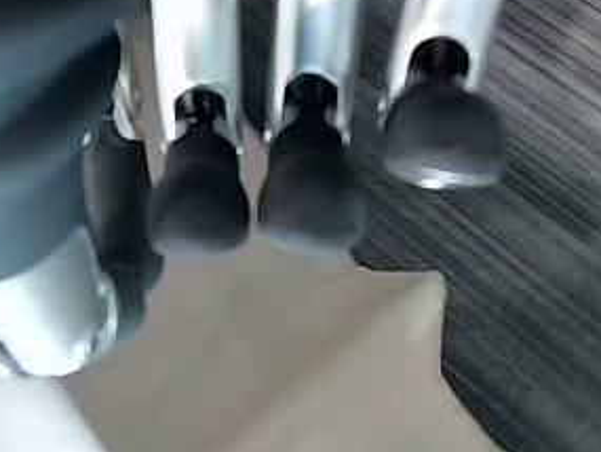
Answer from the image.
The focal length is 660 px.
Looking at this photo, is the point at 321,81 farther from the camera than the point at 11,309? Yes.
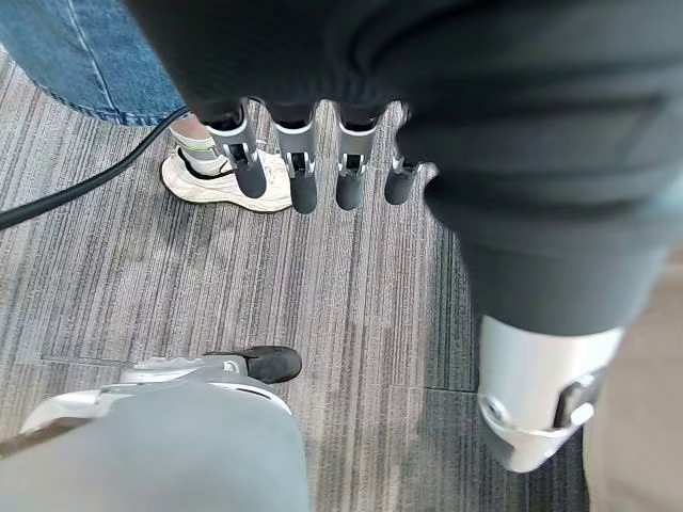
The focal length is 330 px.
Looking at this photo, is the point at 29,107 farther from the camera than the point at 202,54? Yes.
